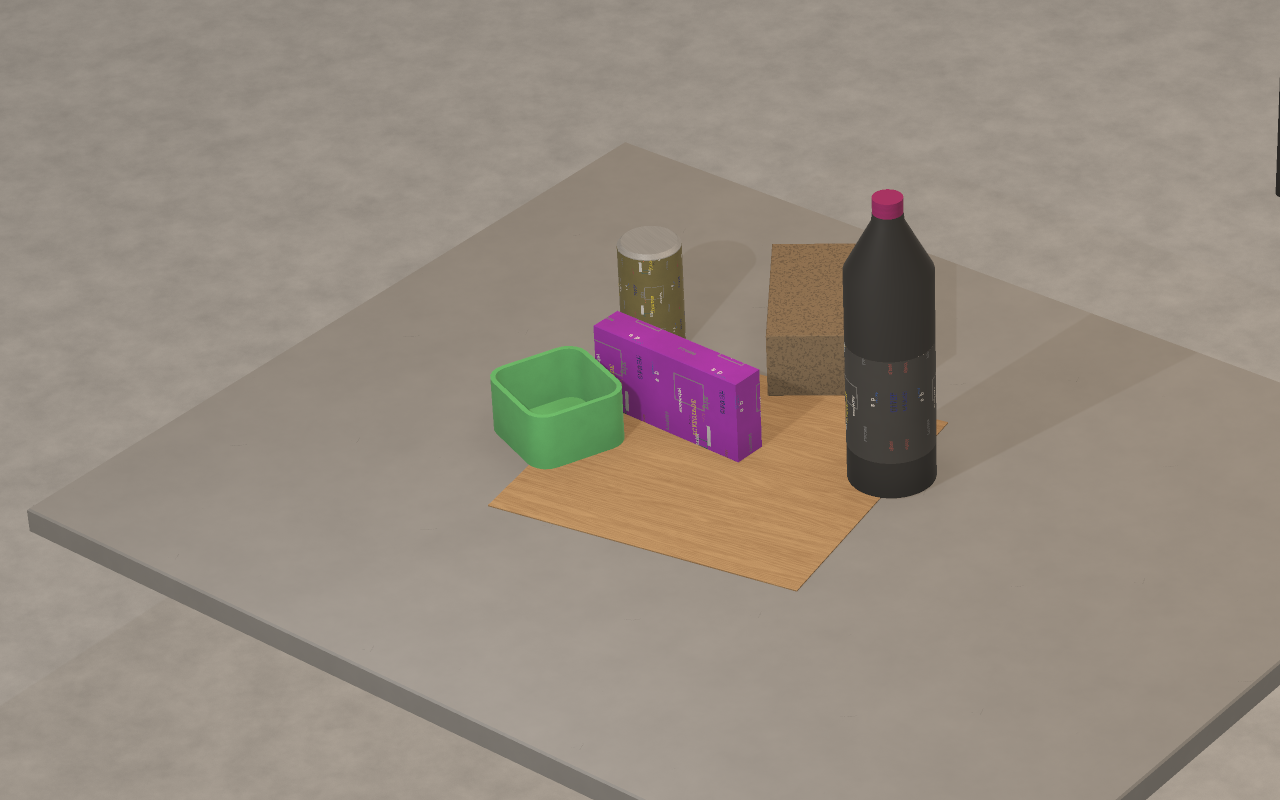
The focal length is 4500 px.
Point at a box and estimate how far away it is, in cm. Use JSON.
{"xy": [682, 386], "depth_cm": 443.1}
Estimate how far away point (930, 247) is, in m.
6.183
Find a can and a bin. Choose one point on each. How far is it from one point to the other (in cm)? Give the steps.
Can: pixel (652, 277), depth ≈ 454.5 cm
Bin: pixel (557, 407), depth ≈ 452.1 cm
Offset across the image ≈ 16.3 cm
Depth offset = 454.5 - 452.1 = 2.4 cm
Straight-line distance = √(offset across the image² + depth offset²) = √(16.3² + 2.4²) = 16.5 cm
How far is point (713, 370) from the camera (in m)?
4.400
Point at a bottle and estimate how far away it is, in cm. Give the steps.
Position in the image: (890, 356)
Edges: (844, 344), (935, 342)
Size in the image = √((935 - 844)² + (344 - 342)²) = 91 px
True size ≈ 8.7 cm
Depth = focal length · true size / size in the image = 4500 · 8.7 / 91 = 430.2 cm
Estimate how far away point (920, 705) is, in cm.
407.3
